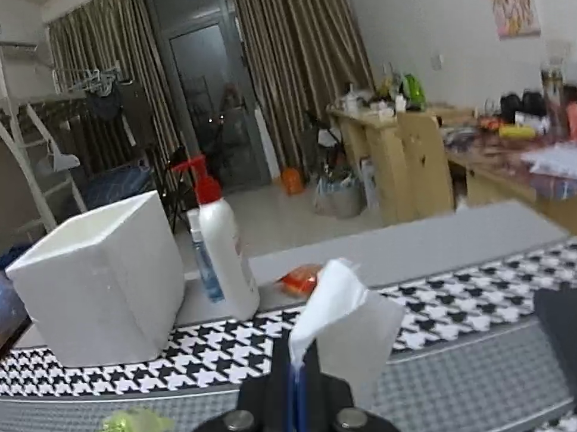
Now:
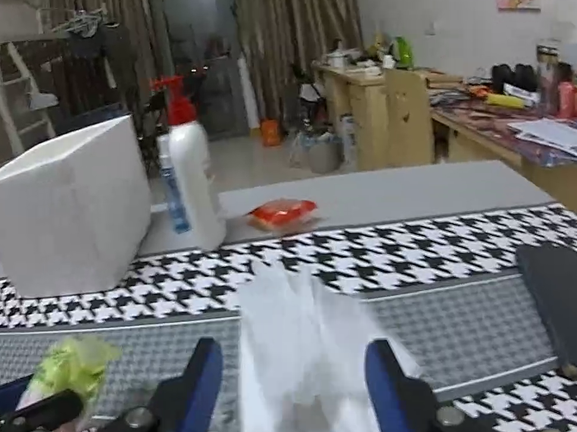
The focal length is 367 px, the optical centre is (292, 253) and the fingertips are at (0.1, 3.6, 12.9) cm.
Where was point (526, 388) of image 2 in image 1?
out of view
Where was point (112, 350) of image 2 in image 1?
[163, 421]
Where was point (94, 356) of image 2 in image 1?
[147, 429]
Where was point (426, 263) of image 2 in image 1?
[449, 319]
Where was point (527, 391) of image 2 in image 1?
out of view
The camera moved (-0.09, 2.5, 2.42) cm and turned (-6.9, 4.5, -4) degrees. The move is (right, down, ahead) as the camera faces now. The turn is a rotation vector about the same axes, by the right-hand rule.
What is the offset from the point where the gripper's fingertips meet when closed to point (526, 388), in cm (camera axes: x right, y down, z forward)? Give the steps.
Match in image 1: out of view, so can't triangulate
Depth: about 20.3 cm
Right of the camera: about 16.2 cm
Down from the camera: about 9.4 cm
From the fingertips = (right, down, depth) - fingertips = (16.2, 9.4, 20.3) - (0.1, 3.6, 12.9) = (16.1, 5.8, 7.4) cm
Would closing now pinch that exact spot? no
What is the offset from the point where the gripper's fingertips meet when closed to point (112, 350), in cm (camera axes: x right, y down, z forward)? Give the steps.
Match in image 1: (163, 421)
Lens distortion: too large to triangulate
Depth: about 21.5 cm
Right of the camera: about -11.9 cm
Down from the camera: about 6.4 cm
From the fingertips = (right, down, depth) - fingertips = (-11.9, 6.4, 21.5) - (0.1, 3.6, 12.9) = (-12.0, 2.8, 8.6) cm
Would closing now pinch that exact spot? no
